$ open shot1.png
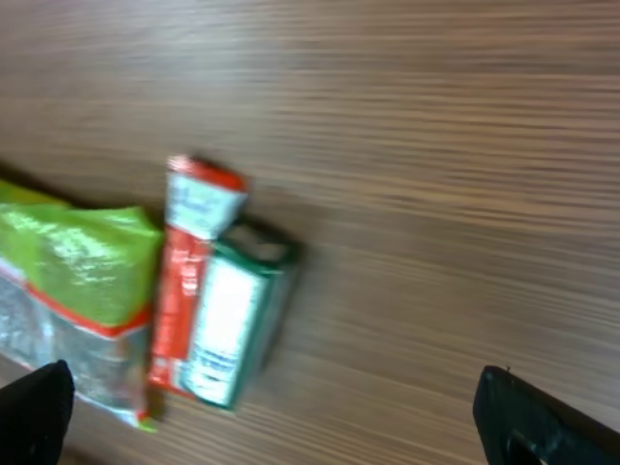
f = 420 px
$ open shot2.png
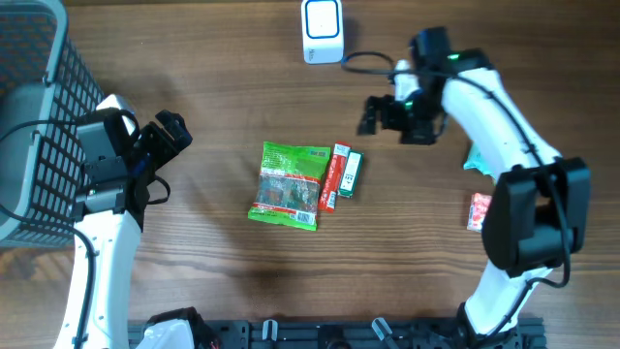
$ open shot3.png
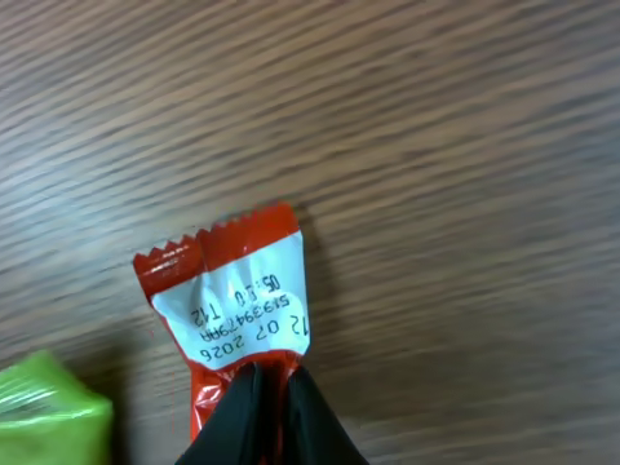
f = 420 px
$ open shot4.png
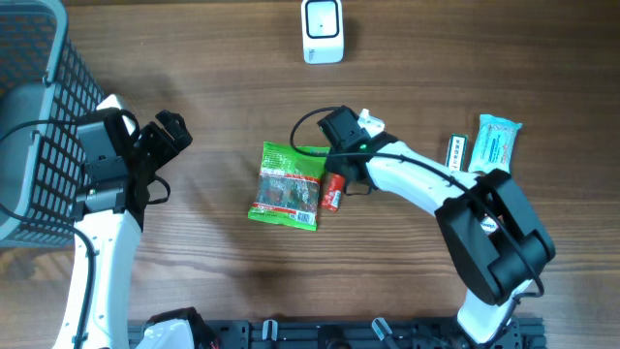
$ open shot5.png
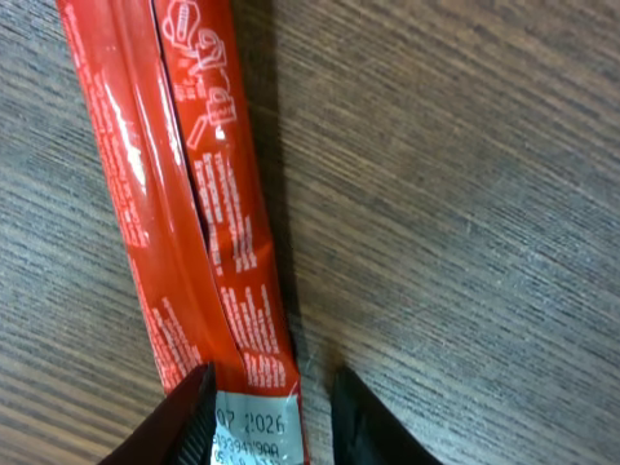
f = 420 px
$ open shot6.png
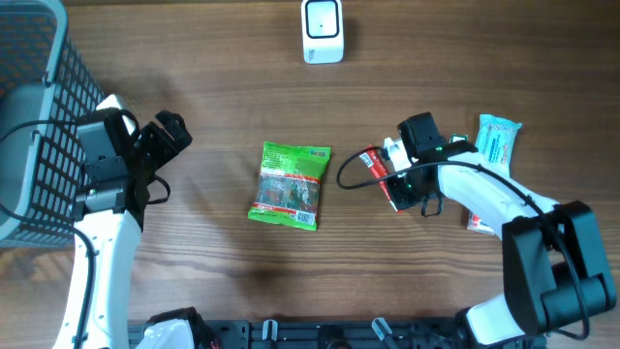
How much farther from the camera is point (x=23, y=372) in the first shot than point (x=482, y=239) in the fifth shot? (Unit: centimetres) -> 23.7 centimeters
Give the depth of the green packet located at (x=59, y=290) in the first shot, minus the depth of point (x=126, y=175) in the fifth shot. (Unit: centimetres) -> 14.4 centimeters
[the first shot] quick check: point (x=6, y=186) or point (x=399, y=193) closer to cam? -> Point (x=399, y=193)
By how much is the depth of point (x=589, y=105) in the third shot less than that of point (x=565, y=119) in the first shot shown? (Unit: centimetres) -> 5.0 centimeters
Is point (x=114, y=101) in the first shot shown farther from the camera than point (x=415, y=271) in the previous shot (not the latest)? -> Yes
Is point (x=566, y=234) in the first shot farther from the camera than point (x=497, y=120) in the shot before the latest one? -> Yes
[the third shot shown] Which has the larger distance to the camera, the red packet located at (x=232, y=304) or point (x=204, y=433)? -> The red packet located at (x=232, y=304)
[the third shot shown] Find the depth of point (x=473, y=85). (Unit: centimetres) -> 8.8 centimeters
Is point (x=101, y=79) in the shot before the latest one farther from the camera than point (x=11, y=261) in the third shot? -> No
